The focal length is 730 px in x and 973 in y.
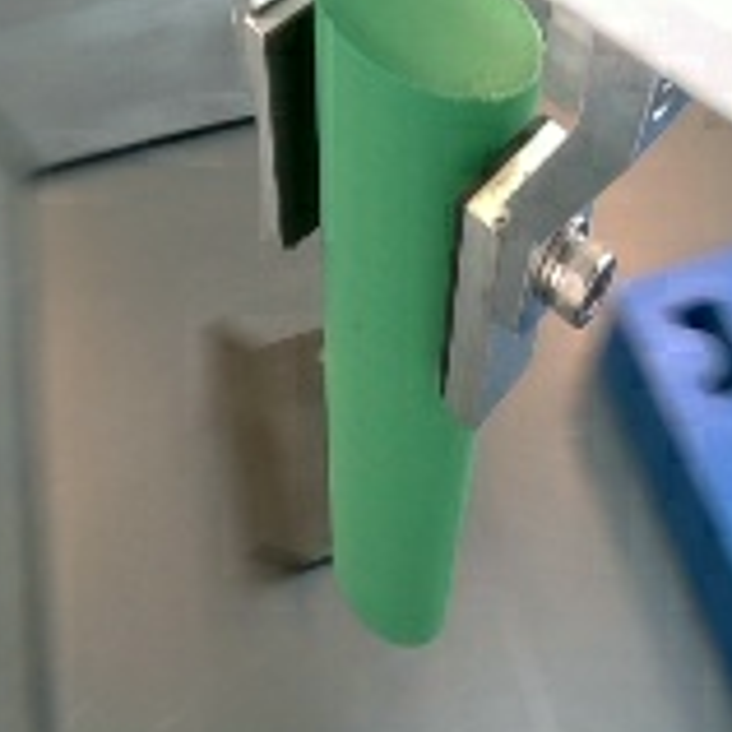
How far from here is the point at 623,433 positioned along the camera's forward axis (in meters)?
0.443

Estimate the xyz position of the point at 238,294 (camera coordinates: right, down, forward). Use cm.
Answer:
(-8.7, -3.6, 49.5)

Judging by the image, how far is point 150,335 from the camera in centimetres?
47.9

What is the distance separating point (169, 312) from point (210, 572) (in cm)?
15.0

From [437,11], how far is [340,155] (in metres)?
0.024

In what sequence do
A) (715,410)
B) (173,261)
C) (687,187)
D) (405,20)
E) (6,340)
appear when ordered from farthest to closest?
1. (687,187)
2. (173,261)
3. (6,340)
4. (715,410)
5. (405,20)

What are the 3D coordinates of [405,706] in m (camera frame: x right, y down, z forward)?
(0.020, 0.132, 0.367)

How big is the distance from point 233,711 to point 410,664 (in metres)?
0.094

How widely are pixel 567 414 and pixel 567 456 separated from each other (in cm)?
2.3

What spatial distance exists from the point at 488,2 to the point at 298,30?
34mm

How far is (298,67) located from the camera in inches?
5.34

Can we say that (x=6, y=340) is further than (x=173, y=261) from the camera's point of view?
No

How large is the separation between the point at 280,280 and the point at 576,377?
203 mm

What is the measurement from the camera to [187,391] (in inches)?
18.02

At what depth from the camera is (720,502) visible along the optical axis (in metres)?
0.364

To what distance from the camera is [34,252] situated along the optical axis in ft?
1.685

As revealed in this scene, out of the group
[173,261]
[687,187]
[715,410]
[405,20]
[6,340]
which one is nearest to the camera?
[405,20]

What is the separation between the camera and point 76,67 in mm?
572

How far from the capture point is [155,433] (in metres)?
0.444

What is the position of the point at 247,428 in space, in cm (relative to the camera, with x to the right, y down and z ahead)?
(-6.8, 2.7, 41.3)

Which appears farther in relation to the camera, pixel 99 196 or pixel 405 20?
pixel 99 196

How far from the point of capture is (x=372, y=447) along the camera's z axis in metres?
0.162

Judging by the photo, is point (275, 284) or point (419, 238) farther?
point (275, 284)
